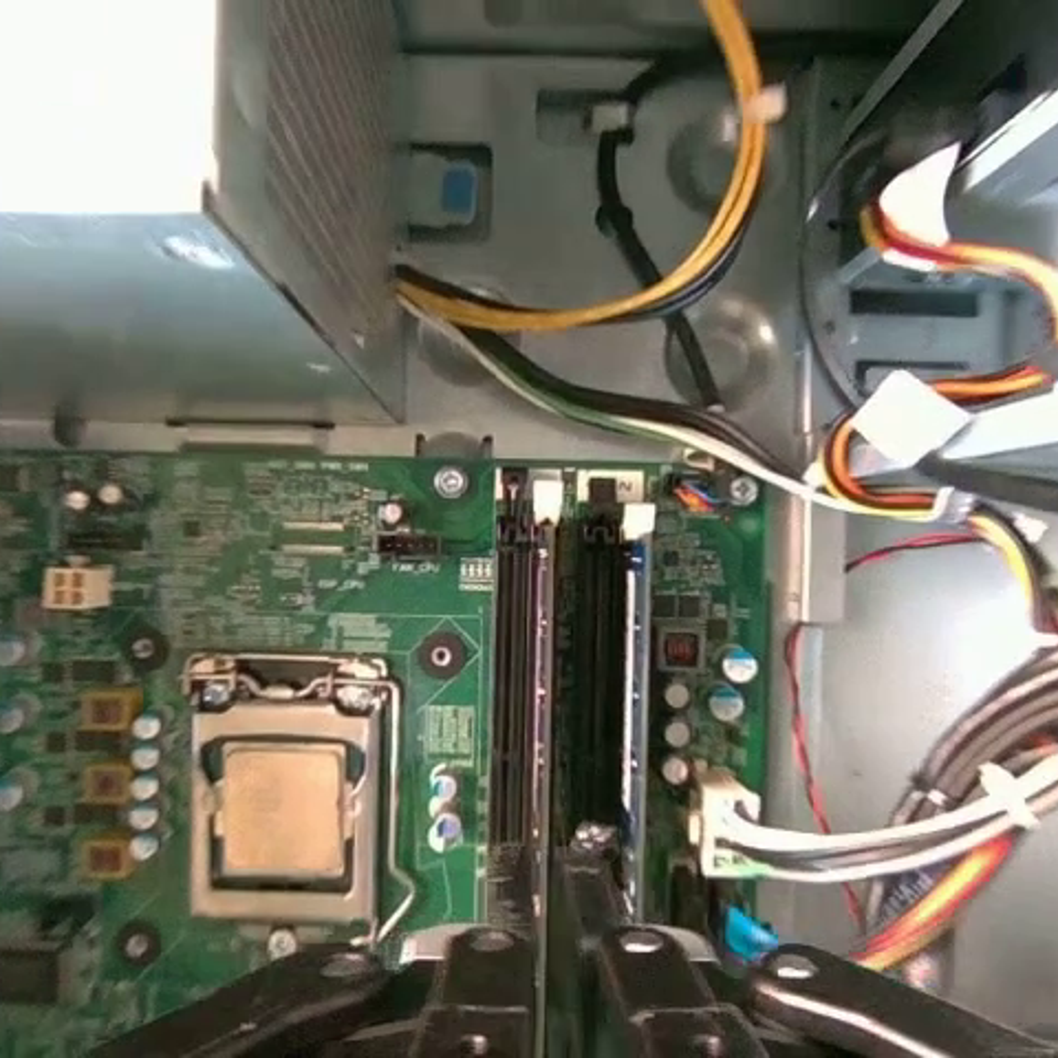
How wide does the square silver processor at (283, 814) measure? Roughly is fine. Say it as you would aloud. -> three centimetres
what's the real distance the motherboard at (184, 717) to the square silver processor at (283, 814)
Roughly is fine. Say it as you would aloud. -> three centimetres
